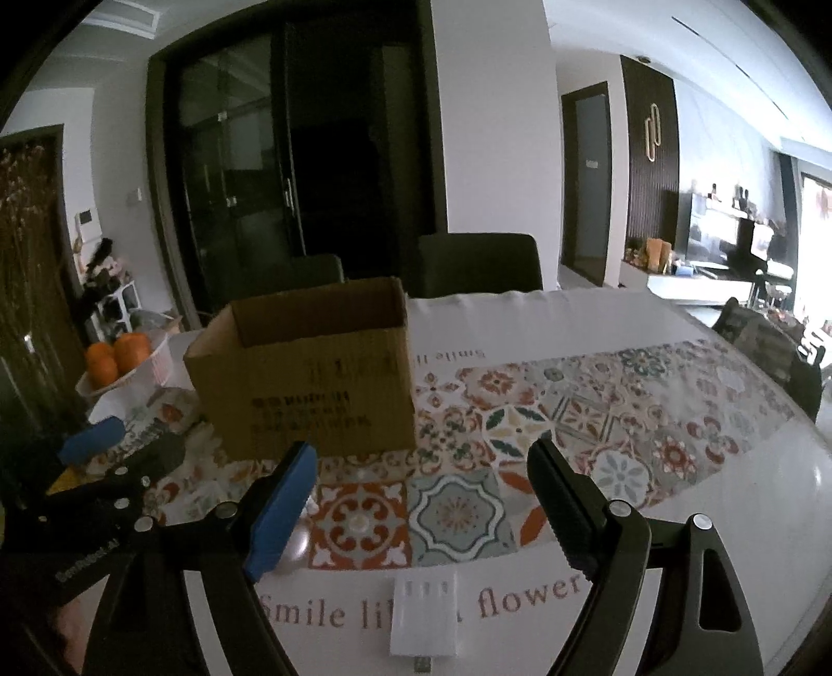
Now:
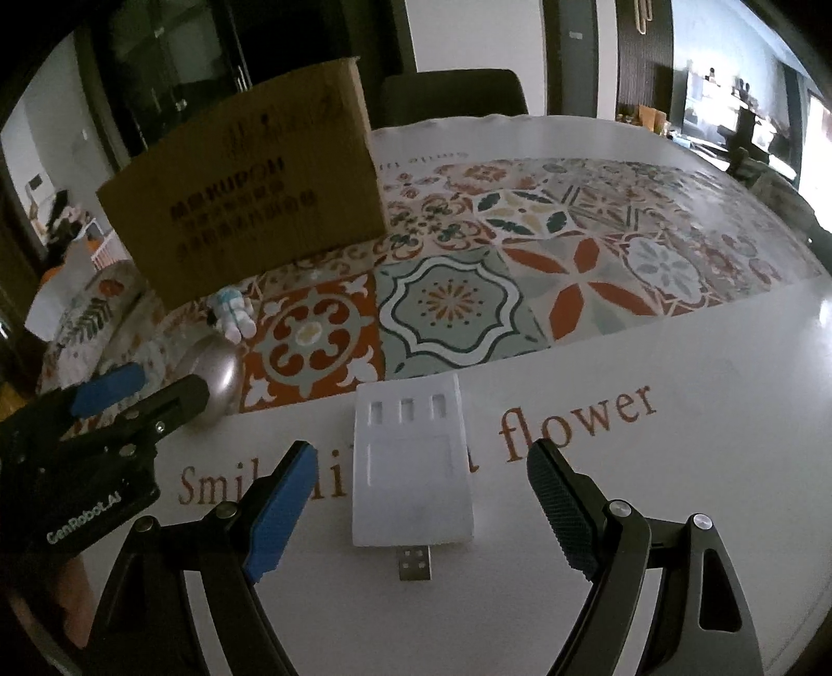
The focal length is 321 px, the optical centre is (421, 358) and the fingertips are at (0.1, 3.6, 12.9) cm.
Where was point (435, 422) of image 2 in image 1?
[441, 596]
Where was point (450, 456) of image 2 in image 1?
[447, 613]
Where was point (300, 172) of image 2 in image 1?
[360, 404]
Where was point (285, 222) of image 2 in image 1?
[342, 431]
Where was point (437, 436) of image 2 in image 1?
[441, 604]
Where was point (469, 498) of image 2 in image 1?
[456, 635]
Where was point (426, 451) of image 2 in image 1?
[434, 610]
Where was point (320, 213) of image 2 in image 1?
[369, 431]
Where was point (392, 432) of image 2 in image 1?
[416, 600]
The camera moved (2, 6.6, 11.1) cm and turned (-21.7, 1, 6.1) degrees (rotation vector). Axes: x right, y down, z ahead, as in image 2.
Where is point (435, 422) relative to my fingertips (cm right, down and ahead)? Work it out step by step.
Match in image 1: (441, 596)
Lens distortion: too large to triangulate
Estimated depth ≈ 13.3 cm
Right of the camera = (x − centre x) × depth / focal length = (435 − 421) × 13.3 / 321 = 0.6 cm
Down from the camera = (y − centre y) × depth / focal length = (422 − 358) × 13.3 / 321 = 2.7 cm
Offset = (right, down, depth) − fingertips = (0.6, 2.7, 13.3) − (0.1, 3.6, 12.9) = (0.5, -0.9, 0.4) cm
Would the fingertips close on that exact spot? maybe
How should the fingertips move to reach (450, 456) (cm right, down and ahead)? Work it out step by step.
Match in image 1: (447, 613)
Lens distortion: too large to triangulate
Estimated depth ≈ 12.3 cm
Right of the camera = (x − centre x) × depth / focal length = (450 − 421) × 12.3 / 321 = 1.1 cm
Down from the camera = (y − centre y) × depth / focal length = (456 − 358) × 12.3 / 321 = 3.8 cm
Offset = (right, down, depth) − fingertips = (1.1, 3.8, 12.3) − (0.1, 3.6, 12.9) = (1.0, 0.2, -0.6) cm
Would the fingertips close on that exact spot? yes
